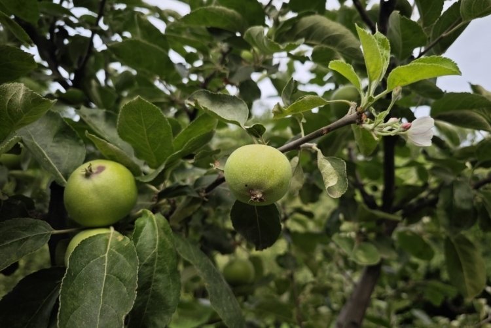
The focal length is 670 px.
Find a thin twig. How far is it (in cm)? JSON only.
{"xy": [298, 143], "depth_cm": 50.6}
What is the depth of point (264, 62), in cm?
72.4
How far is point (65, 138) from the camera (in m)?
0.575
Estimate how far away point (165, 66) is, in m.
0.713
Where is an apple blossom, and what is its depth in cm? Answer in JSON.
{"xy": [420, 131], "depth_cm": 49.0}
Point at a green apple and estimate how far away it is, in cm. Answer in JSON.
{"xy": [99, 193], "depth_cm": 51.5}
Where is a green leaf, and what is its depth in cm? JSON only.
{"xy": [321, 35], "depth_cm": 64.4}
